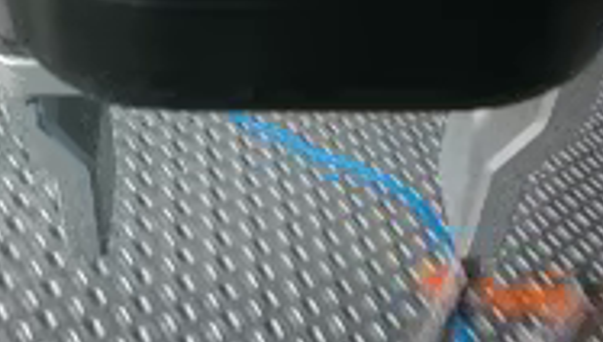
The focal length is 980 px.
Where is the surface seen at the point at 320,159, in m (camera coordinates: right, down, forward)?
(0.011, -0.007, 0.575)

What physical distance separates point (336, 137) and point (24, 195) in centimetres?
21.2

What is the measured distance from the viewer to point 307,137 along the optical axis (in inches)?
23.33

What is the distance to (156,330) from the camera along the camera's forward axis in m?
0.41

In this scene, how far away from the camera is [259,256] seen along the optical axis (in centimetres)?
47.9

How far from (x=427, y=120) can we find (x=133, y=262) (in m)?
0.28

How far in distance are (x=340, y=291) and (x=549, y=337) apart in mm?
111

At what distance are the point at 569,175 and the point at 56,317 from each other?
0.39 m

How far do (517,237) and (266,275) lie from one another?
0.570 ft

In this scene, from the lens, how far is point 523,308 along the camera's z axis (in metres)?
0.52

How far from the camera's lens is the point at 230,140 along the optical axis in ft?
1.85

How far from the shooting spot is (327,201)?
0.54 m

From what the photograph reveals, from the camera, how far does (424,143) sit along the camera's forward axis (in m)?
0.63

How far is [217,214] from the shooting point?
50.1cm

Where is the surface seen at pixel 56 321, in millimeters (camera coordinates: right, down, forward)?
(-102, 62, 399)

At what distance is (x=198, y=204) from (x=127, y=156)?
5.0cm

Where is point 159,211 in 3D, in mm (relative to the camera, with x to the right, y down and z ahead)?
(-71, 20, 486)

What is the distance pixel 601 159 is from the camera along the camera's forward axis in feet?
2.29
